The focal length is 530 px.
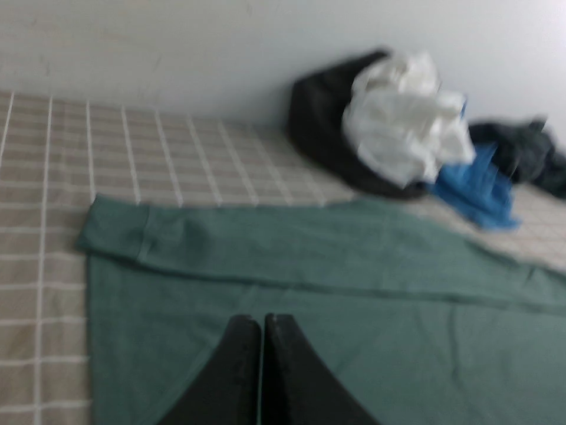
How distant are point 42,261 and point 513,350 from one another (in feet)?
1.659

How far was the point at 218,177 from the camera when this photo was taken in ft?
2.321

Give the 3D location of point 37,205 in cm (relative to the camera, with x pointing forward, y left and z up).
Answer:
(52.7, 24.8, 0.7)

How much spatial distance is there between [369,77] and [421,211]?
21.8 centimetres

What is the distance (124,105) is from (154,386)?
19.85 inches

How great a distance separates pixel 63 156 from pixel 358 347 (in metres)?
0.399

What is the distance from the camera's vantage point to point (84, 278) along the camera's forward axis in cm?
46.6

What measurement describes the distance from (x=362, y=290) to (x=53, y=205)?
13.56 inches

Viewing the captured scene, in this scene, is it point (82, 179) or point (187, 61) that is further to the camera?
point (187, 61)

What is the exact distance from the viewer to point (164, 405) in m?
0.385

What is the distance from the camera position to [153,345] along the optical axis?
427 millimetres

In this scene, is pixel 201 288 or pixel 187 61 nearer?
pixel 201 288

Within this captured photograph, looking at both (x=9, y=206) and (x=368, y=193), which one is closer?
(x=9, y=206)

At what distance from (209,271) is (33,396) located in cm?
19.9

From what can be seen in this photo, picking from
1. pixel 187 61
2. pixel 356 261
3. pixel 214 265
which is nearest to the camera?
pixel 214 265

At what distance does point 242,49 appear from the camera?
0.778 m

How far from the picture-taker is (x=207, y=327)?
1.514 ft

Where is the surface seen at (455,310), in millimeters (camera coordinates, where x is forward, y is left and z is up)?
(633, -200, -114)

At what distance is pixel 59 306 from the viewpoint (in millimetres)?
431

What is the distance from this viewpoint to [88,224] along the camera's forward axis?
0.519 metres

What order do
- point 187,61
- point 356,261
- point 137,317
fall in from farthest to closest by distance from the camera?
point 187,61, point 356,261, point 137,317

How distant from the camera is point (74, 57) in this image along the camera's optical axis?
2.368ft

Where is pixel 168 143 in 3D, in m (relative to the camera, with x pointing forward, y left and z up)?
(0.734, 0.159, 0.096)
